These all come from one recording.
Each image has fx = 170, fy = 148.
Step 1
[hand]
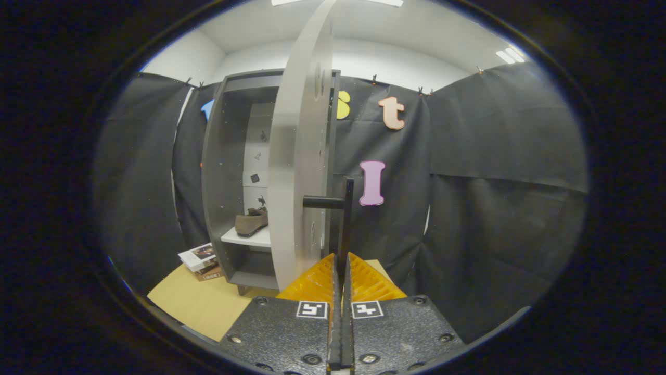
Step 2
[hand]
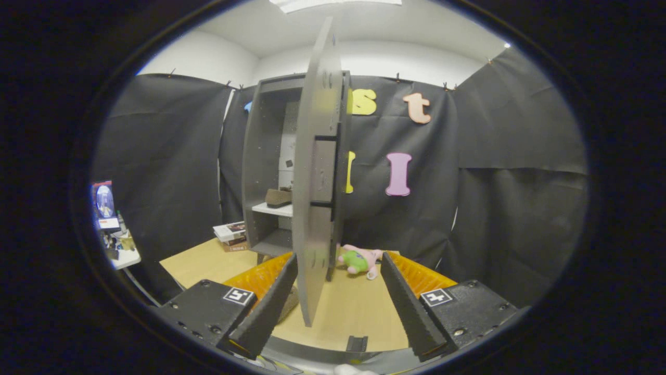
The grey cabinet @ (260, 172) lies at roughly 68.6 centimeters from the camera.
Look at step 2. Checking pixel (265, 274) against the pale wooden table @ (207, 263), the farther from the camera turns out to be the pale wooden table @ (207, 263).
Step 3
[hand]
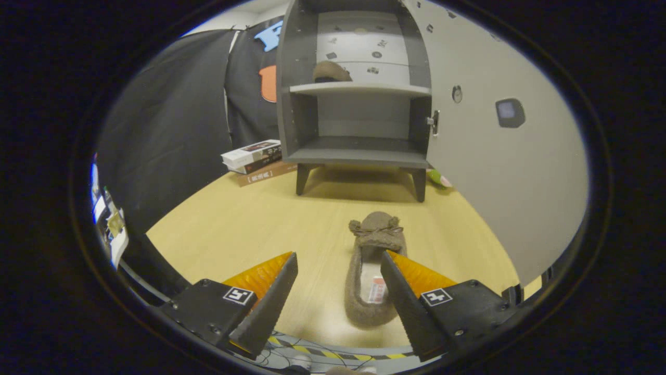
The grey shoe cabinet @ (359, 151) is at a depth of 42.3 centimeters.
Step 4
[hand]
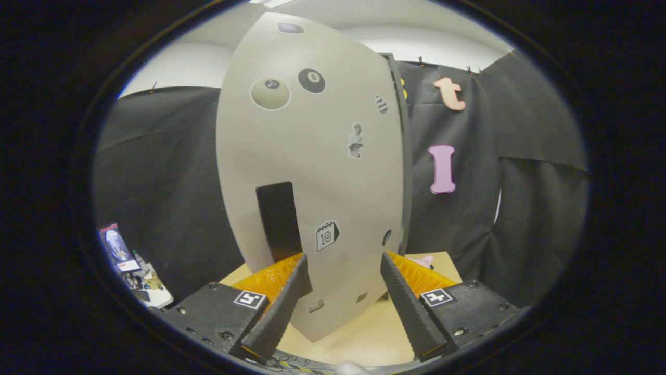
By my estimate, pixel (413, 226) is 94.5 centimeters from the camera.
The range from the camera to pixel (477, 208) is 79.5 centimeters.
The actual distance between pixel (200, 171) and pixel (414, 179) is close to 130.6 centimeters.
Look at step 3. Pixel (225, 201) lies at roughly 44.9 centimeters from the camera.
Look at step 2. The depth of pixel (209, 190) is 104.2 centimeters.
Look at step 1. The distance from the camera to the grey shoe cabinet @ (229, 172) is 52.5 centimeters.
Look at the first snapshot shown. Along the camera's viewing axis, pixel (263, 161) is 68.3 centimeters out.
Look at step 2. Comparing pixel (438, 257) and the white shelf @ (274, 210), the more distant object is pixel (438, 257).
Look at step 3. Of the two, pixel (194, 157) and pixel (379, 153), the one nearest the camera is pixel (379, 153).
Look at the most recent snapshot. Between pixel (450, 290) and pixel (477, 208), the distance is 108.1 centimeters.
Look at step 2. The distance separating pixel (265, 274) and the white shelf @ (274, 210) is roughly 54.7 centimeters.
